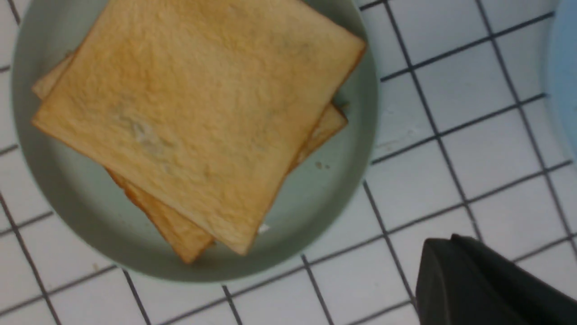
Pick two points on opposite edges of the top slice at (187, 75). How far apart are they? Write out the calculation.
Physical size ≈ 12.8 cm
Edge pixels: (97, 19), (300, 146)
Size in the image = √((300 − 97)² + (146 − 19)²) = 239 px
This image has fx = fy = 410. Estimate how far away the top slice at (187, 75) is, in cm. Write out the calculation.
Depth = focal length × physical size ÷ size in the image = 410 × 12.8 ÷ 239 = 22.0 cm
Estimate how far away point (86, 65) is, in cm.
21.8
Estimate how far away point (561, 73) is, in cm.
22.9
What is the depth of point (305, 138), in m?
0.22
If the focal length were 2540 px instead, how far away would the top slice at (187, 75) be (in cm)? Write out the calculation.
Depth = focal length × physical size ÷ size in the image = 2540 × 12.8 ÷ 239 = 136.0 cm
